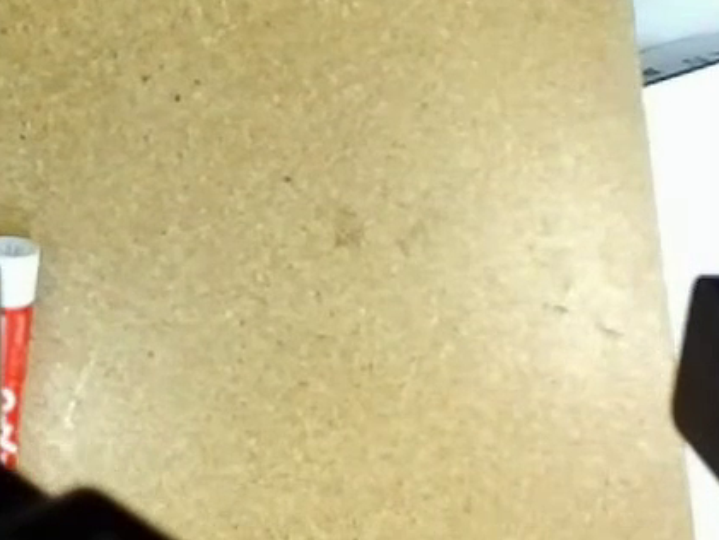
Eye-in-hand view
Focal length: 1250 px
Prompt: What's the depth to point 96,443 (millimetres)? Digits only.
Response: 425

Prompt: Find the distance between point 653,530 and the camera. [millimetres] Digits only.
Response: 506

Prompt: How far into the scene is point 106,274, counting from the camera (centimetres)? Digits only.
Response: 40.1

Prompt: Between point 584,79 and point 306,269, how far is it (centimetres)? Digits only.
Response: 10.8

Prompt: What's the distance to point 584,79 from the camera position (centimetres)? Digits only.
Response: 42.2

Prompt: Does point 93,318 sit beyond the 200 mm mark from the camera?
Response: yes

